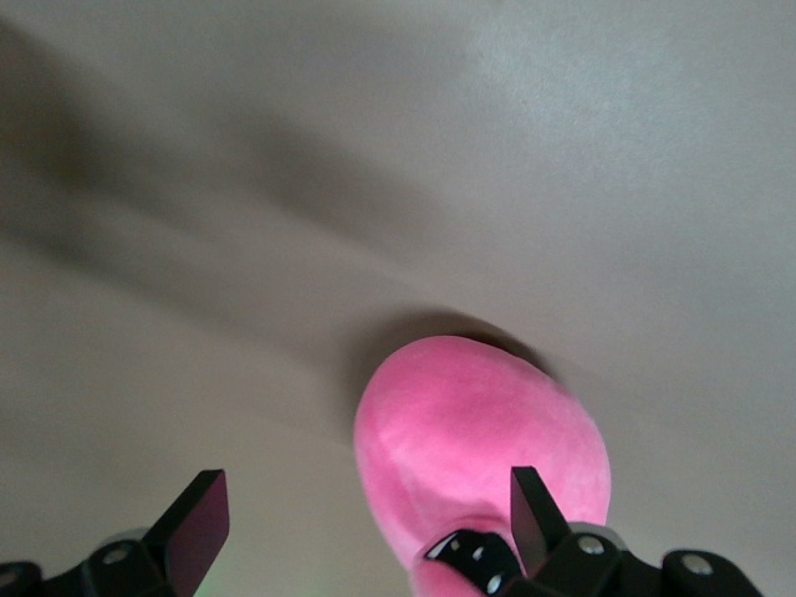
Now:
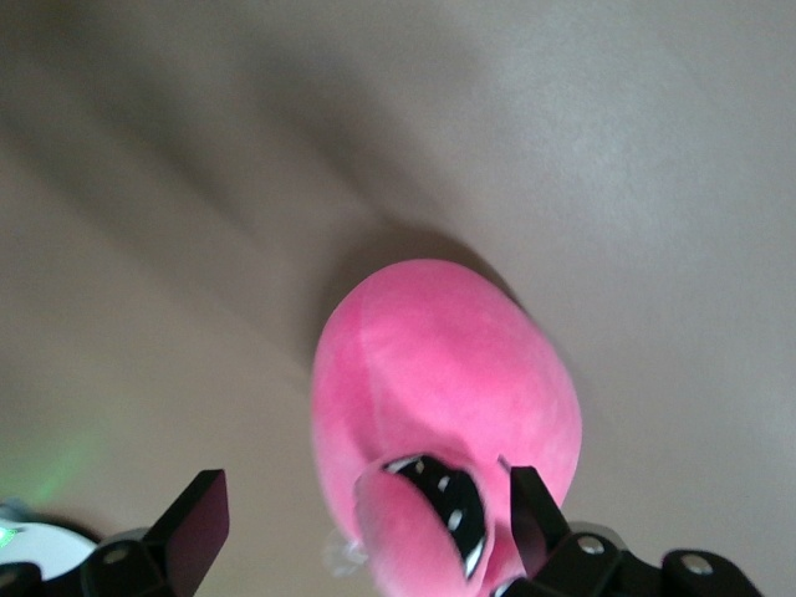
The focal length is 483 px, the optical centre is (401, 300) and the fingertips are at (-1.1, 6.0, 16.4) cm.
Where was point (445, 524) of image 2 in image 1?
[485, 592]
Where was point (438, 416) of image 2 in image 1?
[461, 489]
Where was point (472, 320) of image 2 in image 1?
[465, 394]
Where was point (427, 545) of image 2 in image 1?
out of view
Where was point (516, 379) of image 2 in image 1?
[518, 434]
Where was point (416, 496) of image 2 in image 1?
[455, 576]
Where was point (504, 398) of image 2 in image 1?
[512, 454]
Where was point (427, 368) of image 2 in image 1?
[439, 452]
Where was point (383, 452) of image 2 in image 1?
[429, 531]
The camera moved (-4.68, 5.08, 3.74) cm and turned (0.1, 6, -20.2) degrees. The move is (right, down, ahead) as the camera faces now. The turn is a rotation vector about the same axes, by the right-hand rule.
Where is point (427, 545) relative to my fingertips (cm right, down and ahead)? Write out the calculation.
Same point in image 1: out of view, so can't triangulate
Estimated depth ≈ 17.8 cm
Right of the camera = (x - centre x) · depth / focal length = (427 - 401) · 17.8 / 483 = 1.0 cm
Down from the camera = (y - centre y) · depth / focal length = (545 - 300) · 17.8 / 483 = 9.0 cm
From the fingertips = (right, down, depth) - fingertips = (1.0, 9.0, 17.8) - (-1.1, 6.0, 16.4) = (2.1, 3.0, 1.4) cm
Is that point where the fingertips would close? no
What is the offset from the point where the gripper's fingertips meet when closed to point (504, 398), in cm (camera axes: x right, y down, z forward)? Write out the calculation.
Same point in image 1: (512, 454)
Lens distortion: small
Without the rotation = (512, 454) rotated by (-0.1, -6, 20.2) degrees = (402, 473)
Disparity in x = 402 - 504 = -102 px
Pixels from centre = 402 - 401 = 1 px
Depth = (focal length · move right - pixels from centre · move ahead) / disparity = (483 · (-4.68) - 1 · 3.74) / (-102) = (-2260.44 - 3.74) / (-102) = -2264.18 / (-102) = 22.2 cm
Right of the camera = (x - centre x) · depth / focal length = (504 - 401) · 22.2 / 483 = 4.7 cm
Down from the camera = (y - centre y) · depth / focal length = (398 - 300) · 22.2 / 483 = 4.5 cm
From the fingertips = (right, down, depth) - fingertips = (4.7, 4.5, 22.2) - (-1.1, 6.0, 16.4) = (5.8, -1.5, 5.8) cm
Is that point where the fingertips would close? no
